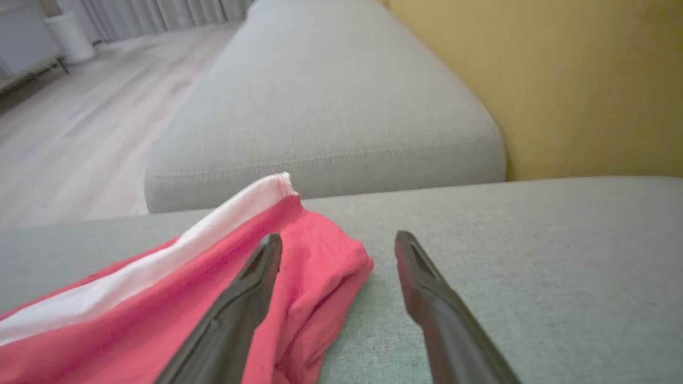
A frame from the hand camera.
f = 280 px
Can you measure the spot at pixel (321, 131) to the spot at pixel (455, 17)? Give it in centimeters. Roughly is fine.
42

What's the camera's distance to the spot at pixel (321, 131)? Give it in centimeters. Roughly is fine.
40

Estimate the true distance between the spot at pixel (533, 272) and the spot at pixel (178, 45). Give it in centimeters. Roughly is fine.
302

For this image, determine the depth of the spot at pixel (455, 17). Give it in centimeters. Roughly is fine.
60

